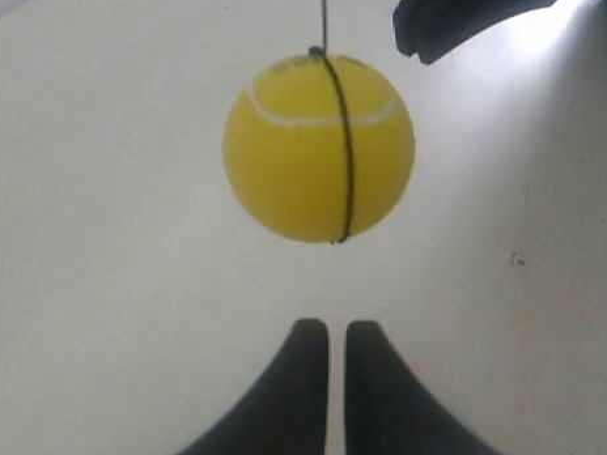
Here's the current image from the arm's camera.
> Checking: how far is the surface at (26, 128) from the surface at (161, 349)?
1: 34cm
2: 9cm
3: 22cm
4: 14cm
3
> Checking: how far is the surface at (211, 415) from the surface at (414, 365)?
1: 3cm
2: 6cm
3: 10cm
3
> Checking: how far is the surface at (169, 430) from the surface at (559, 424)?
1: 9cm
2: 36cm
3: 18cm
3
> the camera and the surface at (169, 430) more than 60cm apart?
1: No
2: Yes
1
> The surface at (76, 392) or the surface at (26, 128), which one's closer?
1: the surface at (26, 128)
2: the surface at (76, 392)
2
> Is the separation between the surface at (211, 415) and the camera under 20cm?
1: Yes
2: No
2
